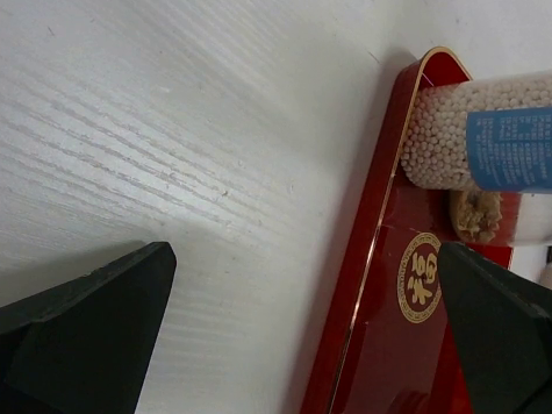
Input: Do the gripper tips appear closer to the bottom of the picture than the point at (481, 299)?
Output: no
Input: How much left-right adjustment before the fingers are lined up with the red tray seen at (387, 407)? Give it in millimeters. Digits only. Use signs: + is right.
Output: 45
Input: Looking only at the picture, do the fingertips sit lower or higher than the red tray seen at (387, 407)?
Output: higher
